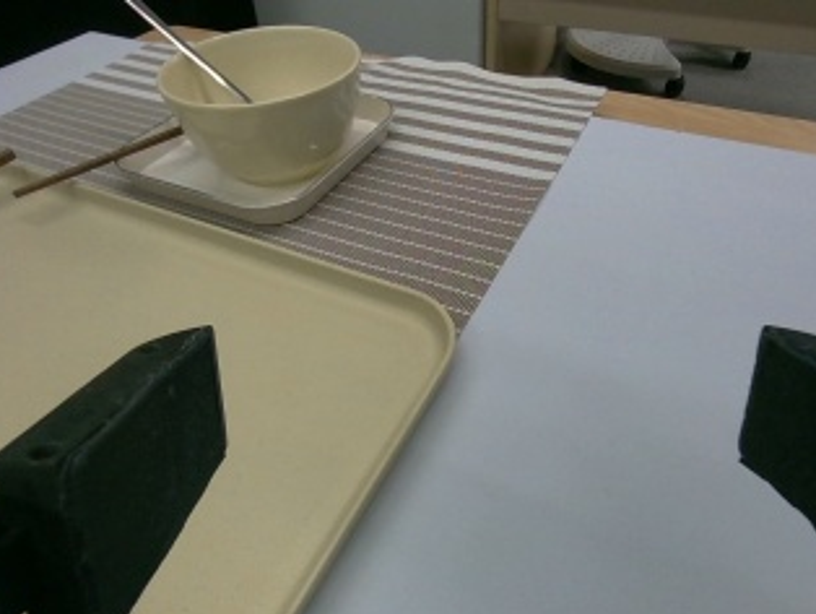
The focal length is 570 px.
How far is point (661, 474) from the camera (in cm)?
21.1
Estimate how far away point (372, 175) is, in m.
0.37
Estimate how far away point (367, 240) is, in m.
0.32
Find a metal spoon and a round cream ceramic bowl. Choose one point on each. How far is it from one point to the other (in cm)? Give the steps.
Metal spoon: pixel (188, 50), depth ≈ 35.2 cm
Round cream ceramic bowl: pixel (268, 139), depth ≈ 31.4 cm
Offset in the image plane ≈ 9.2 cm
Depth offset = 35.2 - 31.4 = 3.8 cm
Distance = √(offset in the image plane² + depth offset²) = √(9.2² + 3.8²) = 10.0 cm
